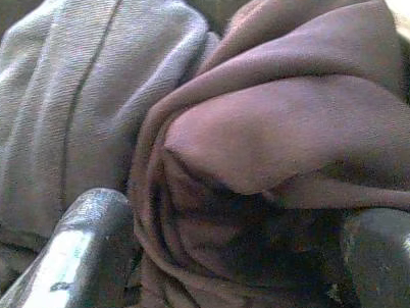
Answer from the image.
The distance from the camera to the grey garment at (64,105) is 11.9 cm.
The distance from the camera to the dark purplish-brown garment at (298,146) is 8.5 cm.
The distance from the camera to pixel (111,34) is 12.6 cm.
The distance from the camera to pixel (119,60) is 12.3 cm.
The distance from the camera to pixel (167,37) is 13.2 cm.
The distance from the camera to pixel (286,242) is 10.9 cm.
